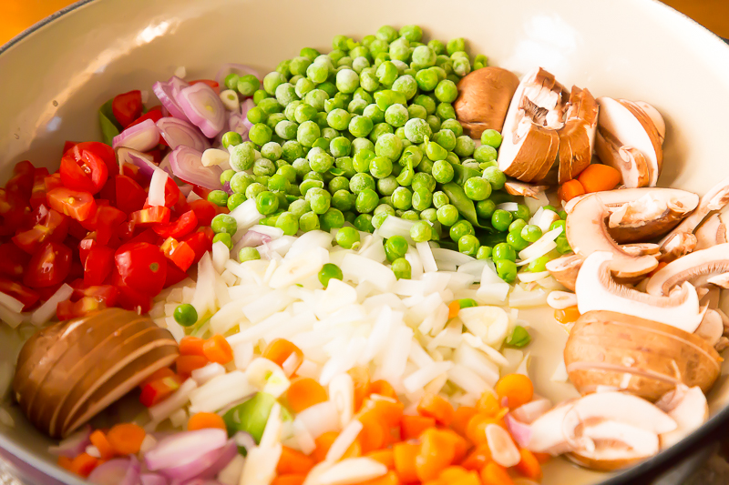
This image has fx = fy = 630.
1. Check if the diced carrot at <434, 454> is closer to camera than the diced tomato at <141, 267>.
Yes.
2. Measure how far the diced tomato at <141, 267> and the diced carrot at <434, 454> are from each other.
Roughly 11.6 cm.
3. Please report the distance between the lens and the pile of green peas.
Roughly 25.8 cm.
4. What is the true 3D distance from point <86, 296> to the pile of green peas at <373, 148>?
Roughly 12.1 cm.
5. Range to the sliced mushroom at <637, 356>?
Roughly 18.0 cm.
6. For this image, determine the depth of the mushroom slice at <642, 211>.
Roughly 22.5 cm.
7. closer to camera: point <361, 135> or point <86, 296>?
Point <86, 296>.
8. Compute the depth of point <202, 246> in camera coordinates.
Roughly 23.2 cm.
